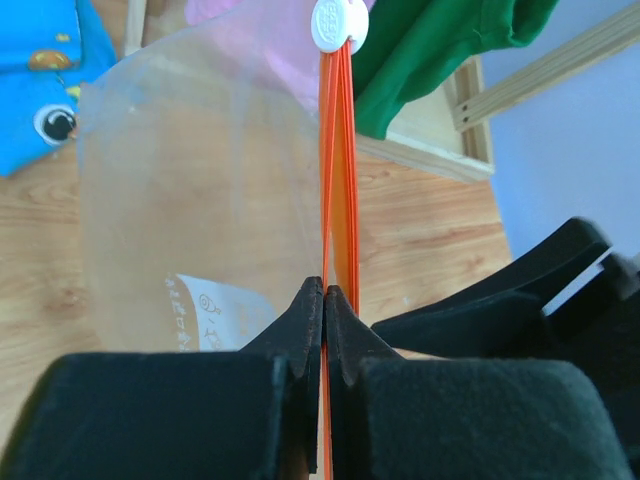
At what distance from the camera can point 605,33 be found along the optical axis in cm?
50.9

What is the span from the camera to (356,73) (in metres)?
0.402

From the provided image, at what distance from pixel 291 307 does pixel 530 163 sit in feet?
2.421

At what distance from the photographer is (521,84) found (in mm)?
603

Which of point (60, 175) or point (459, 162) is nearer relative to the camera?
point (60, 175)

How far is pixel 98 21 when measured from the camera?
39.2 centimetres

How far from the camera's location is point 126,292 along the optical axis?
0.233 metres

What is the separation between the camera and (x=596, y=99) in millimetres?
618

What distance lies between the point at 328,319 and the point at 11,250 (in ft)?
1.149

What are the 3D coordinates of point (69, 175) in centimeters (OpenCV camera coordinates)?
(-24.2, -6.4, 36.4)

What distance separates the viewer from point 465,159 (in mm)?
618

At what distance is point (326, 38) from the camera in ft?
0.265

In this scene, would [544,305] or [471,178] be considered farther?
[471,178]

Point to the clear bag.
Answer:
(201, 180)

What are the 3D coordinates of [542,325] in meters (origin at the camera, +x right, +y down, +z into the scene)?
(0.111, 0.042, 0.199)

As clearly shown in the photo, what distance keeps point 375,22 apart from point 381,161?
0.257 m

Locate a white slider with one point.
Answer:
[339, 22]

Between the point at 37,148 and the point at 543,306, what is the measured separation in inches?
15.92

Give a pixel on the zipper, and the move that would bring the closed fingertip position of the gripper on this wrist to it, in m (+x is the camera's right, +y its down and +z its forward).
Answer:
(337, 150), offset (0.003, -0.040, -0.060)

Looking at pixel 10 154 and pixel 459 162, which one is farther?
pixel 459 162
